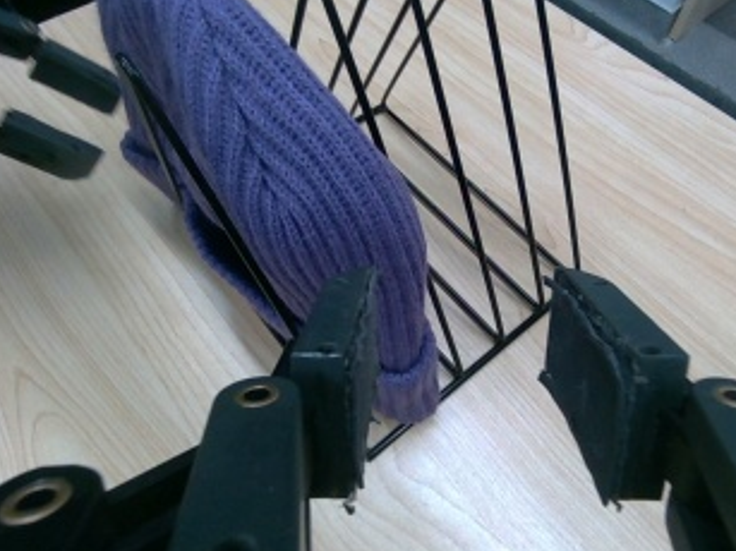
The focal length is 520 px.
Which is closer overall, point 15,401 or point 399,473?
point 399,473

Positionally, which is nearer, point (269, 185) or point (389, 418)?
point (269, 185)

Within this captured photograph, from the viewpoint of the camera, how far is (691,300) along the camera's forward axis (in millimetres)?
291

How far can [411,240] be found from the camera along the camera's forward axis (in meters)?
0.174

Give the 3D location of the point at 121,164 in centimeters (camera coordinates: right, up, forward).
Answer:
(-16.6, 7.6, 37.0)

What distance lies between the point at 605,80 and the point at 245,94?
33.0 cm

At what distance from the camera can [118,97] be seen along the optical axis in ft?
0.960

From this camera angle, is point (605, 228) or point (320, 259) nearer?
point (320, 259)

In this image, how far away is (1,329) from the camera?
31.3 centimetres

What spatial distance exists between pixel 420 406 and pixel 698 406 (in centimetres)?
19.0

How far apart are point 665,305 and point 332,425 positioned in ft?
0.921

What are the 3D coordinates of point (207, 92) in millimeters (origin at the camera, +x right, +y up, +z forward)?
(-47, 54, 158)

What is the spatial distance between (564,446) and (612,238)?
0.137 metres

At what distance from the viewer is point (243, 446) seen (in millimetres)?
61

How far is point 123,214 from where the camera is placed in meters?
0.349

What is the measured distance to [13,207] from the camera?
357 mm

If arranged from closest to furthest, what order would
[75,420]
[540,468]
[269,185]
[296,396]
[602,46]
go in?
1. [296,396]
2. [269,185]
3. [540,468]
4. [75,420]
5. [602,46]

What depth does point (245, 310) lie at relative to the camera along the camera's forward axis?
12.10 inches

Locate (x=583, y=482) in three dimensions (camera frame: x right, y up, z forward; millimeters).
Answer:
(107, -103, 248)

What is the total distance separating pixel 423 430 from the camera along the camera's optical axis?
0.267 metres

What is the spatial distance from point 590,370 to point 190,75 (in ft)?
0.453

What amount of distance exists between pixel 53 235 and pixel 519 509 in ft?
1.039

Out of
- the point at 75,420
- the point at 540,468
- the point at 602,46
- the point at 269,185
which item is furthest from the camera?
the point at 602,46
